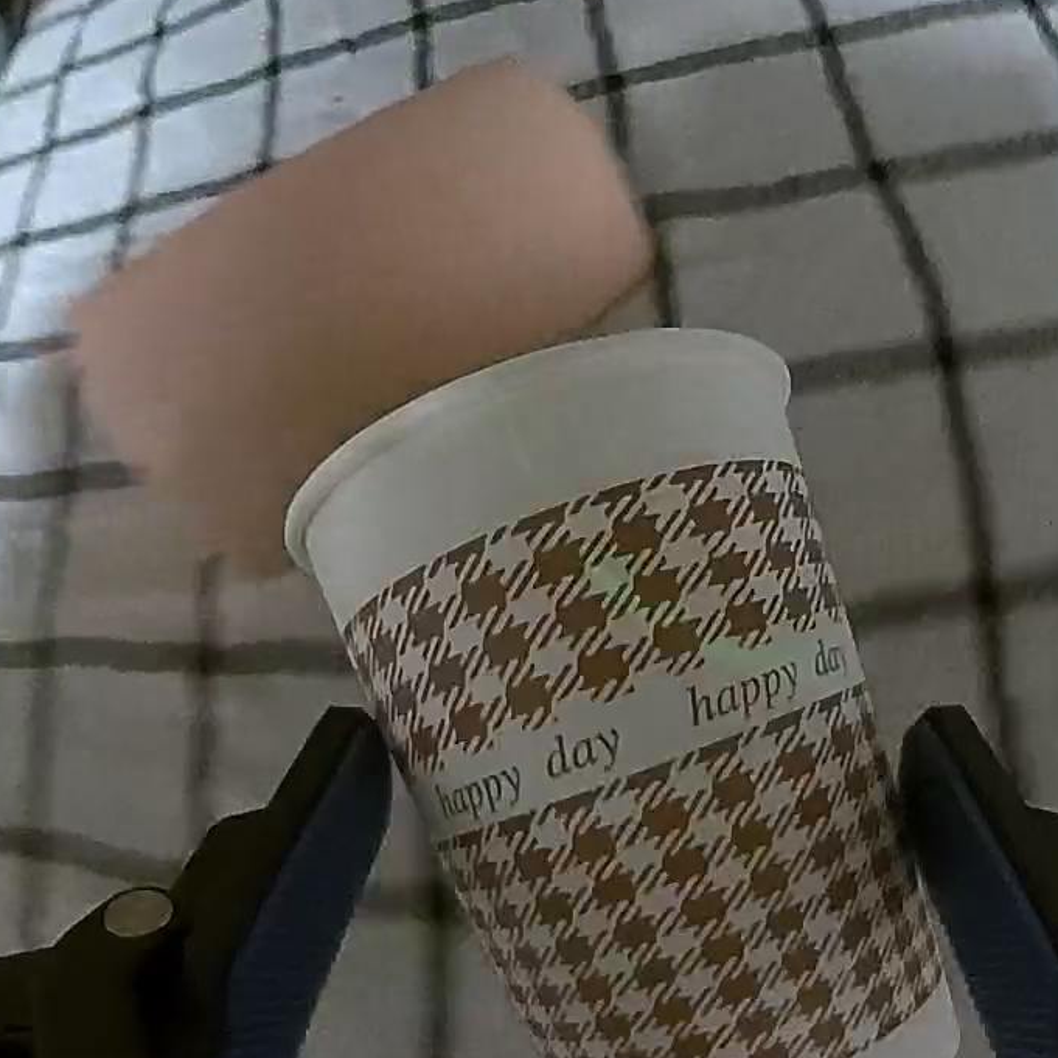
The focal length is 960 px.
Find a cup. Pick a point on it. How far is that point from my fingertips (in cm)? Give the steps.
Where the fingertips would meet: at (651, 737), depth ≈ 12.9 cm
Cup: at (572, 575), depth ≈ 9.3 cm
Forward = object depth - fingertip depth = 9.3 - 12.9 = -3.6 cm
Right of the fingertips ≈ -0.8 cm
Down from the fingertips ≈ -2.7 cm
Total distance = √(forward² + right² + down²) = √((-3.6)² + (-0.8)² + (-2.7)²) = 4.6 cm
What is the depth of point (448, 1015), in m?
0.163
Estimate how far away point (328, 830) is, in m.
0.089
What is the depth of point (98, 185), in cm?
29.7
